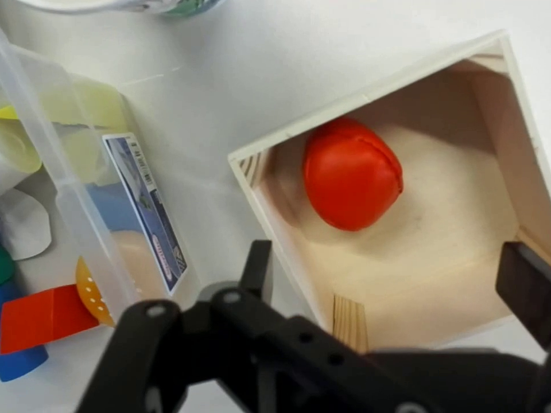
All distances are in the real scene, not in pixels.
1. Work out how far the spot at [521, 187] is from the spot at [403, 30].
106 mm
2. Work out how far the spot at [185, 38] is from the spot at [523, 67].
188 mm
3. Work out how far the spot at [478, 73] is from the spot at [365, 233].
110 mm
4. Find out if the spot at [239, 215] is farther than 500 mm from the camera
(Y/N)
N
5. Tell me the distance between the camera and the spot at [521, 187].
217 mm
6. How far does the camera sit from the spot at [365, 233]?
260 mm
